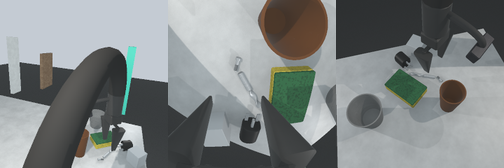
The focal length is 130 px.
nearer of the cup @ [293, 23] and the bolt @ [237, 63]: the cup
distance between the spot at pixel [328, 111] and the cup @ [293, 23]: 251 mm
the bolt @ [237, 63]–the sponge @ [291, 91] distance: 104 mm
